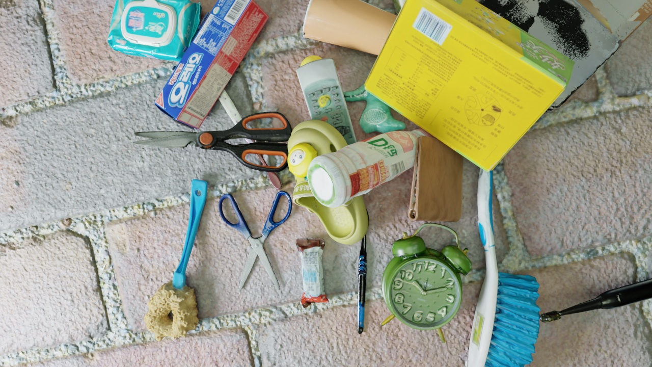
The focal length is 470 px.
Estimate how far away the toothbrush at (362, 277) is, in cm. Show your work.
Opposite edges: (363, 237), (362, 332)
True size parallel to the image plane ≈ 14.3 cm
Size in the image = sqrt((363 - 362)^2 + (332 - 237)^2) = 95 px
Distance from the camera = focal length * true size / size in the image = 470 * 14.3 / 95 = 70.7 cm
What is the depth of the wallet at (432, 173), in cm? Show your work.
Opposite edges: (434, 137), (424, 221)
True size parallel to the image plane ≈ 11.7 cm
Size in the image = sqrt((434 - 424)^2 + (221 - 137)^2) = 85 px
Distance from the camera = focal length * true size / size in the image = 470 * 11.7 / 85 = 64.7 cm
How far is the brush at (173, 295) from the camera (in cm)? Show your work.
Opposite edges: (192, 179), (181, 336)
True size parallel to the image plane ≈ 24.3 cm
Size in the image = sqrt((192 - 181)^2 + (336 - 179)^2) = 157 px
Distance from the camera = focal length * true size / size in the image = 470 * 24.3 / 157 = 72.7 cm
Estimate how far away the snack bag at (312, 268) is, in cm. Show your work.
Opposite edges: (305, 238), (309, 305)
True size parallel to the image plane ≈ 10.0 cm
Size in the image = sqrt((309 - 305)^2 + (305 - 238)^2) = 67 px
Distance from the camera = focal length * true size / size in the image = 470 * 10.0 / 67 = 70.1 cm
